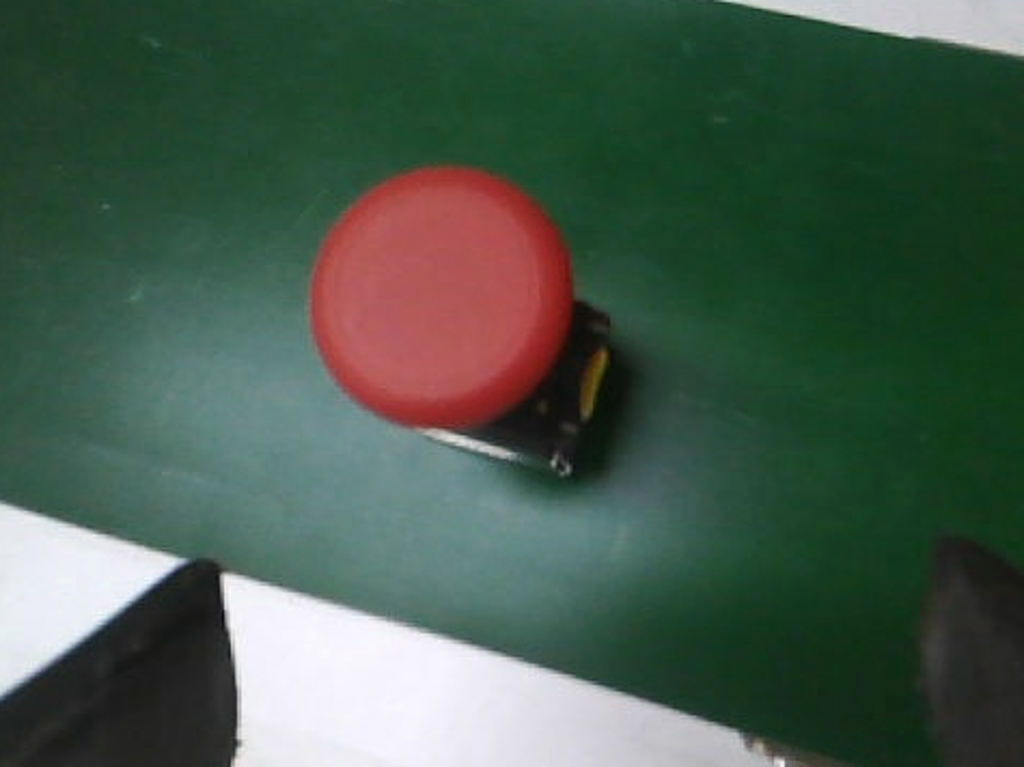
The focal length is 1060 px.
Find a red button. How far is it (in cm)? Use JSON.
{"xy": [443, 294], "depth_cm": 15.6}
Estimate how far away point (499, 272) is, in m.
0.156
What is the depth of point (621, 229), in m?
0.229
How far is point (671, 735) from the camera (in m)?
0.270
